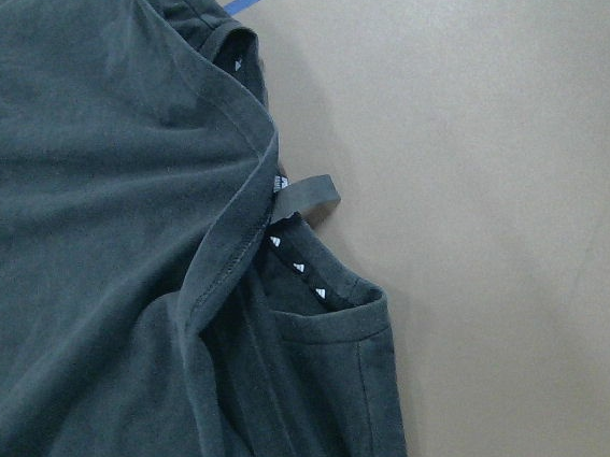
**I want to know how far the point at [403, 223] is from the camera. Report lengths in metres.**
0.263

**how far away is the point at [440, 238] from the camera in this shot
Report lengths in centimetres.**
25.6

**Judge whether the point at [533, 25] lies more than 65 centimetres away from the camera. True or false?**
false

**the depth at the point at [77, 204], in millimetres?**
313

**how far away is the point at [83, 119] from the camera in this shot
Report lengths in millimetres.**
324

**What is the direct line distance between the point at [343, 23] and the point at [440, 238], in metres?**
0.142

